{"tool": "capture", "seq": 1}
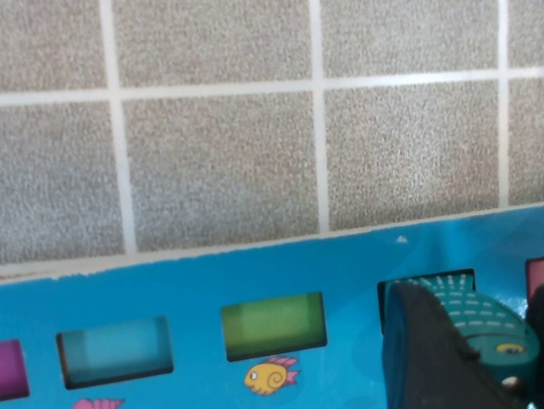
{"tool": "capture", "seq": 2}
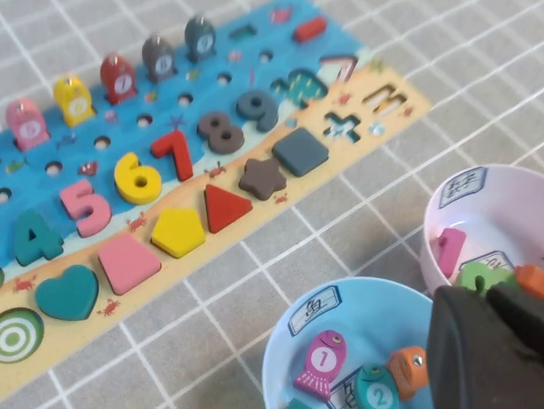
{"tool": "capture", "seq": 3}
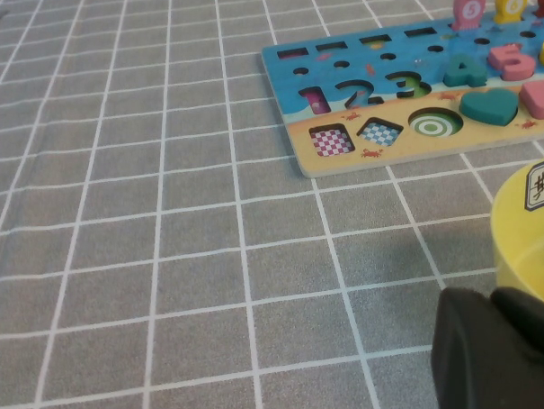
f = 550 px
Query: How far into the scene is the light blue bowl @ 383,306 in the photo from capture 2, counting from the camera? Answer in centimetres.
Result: 32.9 centimetres
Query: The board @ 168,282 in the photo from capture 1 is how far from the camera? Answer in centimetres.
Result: 12.6 centimetres
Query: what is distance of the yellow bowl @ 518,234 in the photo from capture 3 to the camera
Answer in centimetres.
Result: 26.7 centimetres
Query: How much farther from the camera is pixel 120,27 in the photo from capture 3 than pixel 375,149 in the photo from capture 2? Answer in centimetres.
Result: 10.4 centimetres
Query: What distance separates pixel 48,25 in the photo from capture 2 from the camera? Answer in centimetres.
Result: 49.1 centimetres
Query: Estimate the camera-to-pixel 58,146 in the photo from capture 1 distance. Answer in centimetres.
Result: 13.0 centimetres
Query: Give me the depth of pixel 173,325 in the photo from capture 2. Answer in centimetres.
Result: 34.6 centimetres
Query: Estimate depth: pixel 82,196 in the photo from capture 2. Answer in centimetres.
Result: 38.2 centimetres
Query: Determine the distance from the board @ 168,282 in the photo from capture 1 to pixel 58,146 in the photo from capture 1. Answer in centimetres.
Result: 4.1 centimetres
